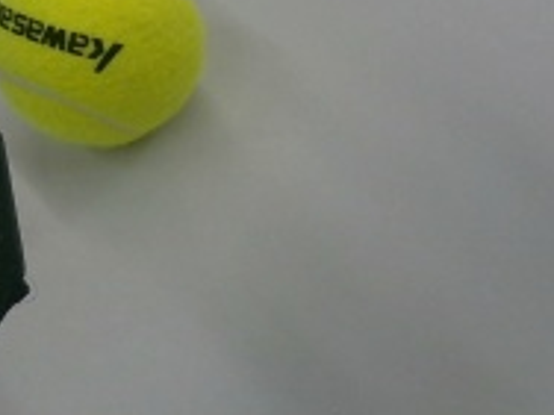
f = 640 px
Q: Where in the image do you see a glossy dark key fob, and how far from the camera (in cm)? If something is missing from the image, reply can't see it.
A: can't see it
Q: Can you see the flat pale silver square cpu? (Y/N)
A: N
Q: Locate a fuzzy yellow tennis ball with one point. If something is missing from the image, reply can't see it.
A: x=92, y=36
